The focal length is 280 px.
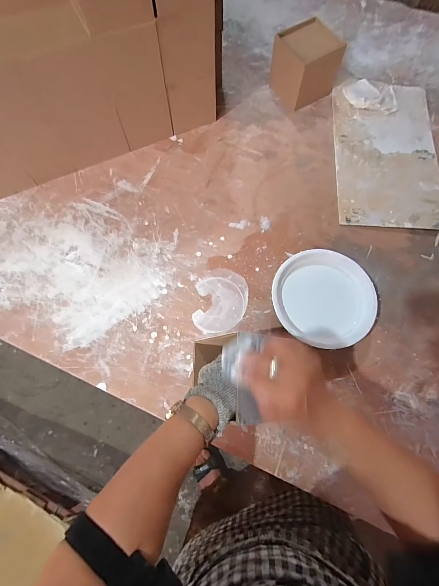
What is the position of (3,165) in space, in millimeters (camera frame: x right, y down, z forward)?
(-437, -257, 565)

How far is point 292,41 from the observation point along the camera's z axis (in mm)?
593

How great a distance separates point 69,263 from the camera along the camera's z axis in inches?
21.58

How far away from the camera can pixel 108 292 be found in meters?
0.529

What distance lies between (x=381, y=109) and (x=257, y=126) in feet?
0.972

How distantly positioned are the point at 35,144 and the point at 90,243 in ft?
0.709

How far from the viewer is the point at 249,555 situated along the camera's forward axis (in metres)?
0.343

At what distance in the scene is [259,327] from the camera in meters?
0.511

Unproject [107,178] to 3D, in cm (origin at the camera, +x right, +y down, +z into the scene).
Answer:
(-24.8, -25.2, 61.7)

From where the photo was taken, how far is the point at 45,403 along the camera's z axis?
1.132 meters

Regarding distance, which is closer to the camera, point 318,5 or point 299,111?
point 299,111

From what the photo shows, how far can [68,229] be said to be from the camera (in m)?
0.574

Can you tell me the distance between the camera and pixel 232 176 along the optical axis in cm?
62.0

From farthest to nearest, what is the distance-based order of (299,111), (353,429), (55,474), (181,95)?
1. (55,474)
2. (299,111)
3. (181,95)
4. (353,429)

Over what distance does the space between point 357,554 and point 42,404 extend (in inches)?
46.01

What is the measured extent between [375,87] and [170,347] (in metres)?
0.789

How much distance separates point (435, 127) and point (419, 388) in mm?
617

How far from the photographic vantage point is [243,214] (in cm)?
58.9

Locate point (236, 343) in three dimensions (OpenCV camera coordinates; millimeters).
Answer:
(21, 62, 342)

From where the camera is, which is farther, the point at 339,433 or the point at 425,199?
the point at 425,199

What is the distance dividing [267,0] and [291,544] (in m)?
1.254

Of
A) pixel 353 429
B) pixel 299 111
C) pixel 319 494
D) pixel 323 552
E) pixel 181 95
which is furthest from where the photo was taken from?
pixel 299 111
